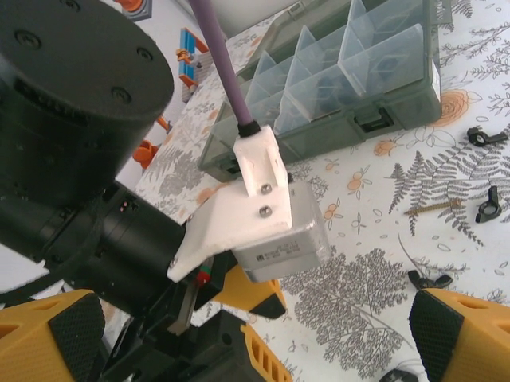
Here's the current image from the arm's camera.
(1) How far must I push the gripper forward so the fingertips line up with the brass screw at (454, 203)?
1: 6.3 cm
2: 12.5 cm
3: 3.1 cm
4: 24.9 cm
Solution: 2
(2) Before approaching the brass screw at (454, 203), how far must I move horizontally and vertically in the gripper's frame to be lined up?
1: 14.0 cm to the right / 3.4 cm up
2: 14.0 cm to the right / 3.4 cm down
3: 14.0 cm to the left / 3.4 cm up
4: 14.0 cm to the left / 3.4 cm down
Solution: 2
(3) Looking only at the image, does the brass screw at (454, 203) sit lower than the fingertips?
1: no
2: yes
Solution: 1
